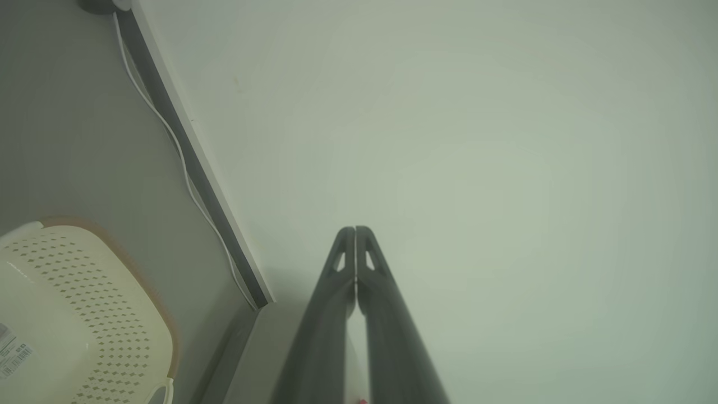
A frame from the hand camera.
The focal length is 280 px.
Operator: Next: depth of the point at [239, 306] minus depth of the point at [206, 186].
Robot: about 6.7 inches
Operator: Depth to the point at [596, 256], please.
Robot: about 29.3 inches
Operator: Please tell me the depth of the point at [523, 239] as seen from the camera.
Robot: about 29.5 inches
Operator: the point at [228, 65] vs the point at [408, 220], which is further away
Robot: the point at [408, 220]
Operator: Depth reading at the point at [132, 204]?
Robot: about 21.6 inches
